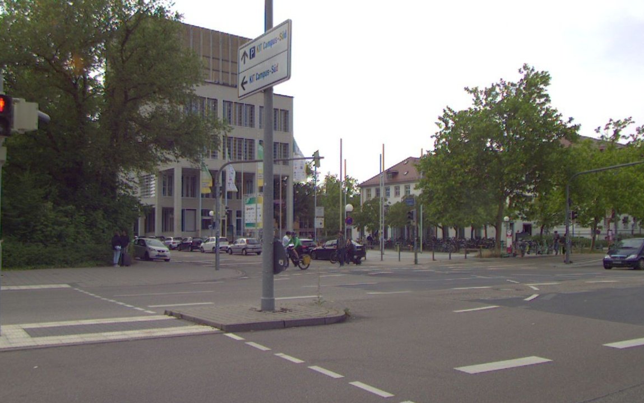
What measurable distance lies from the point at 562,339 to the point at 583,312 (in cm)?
288

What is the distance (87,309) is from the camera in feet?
31.5

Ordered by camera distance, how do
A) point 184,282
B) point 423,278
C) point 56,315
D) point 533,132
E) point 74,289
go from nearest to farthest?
point 56,315, point 74,289, point 184,282, point 423,278, point 533,132

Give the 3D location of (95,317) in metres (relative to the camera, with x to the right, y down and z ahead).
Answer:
(-3.52, 1.73, 8.13)

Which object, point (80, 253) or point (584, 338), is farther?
point (80, 253)

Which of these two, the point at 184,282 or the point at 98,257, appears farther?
the point at 98,257

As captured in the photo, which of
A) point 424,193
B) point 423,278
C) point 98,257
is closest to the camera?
point 423,278

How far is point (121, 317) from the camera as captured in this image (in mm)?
8341

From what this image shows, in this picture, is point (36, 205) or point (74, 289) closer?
point (74, 289)

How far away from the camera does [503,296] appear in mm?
12623

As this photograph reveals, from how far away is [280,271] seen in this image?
72.1 ft

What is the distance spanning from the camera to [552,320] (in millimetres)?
9297

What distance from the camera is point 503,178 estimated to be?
1449 inches

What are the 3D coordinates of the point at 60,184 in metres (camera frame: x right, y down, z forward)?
(-14.19, -0.89, 28.45)

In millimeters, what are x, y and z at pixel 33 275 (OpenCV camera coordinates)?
(-9747, 2388, 17546)

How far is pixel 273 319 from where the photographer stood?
8.28 m

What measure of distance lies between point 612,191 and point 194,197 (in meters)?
45.2

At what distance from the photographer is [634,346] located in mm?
7389

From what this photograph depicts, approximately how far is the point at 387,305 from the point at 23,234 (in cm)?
1890

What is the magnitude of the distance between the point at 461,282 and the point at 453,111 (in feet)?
87.7

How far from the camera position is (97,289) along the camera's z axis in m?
14.0

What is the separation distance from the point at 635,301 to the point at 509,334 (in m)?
5.89

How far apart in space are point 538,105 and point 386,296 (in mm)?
28896
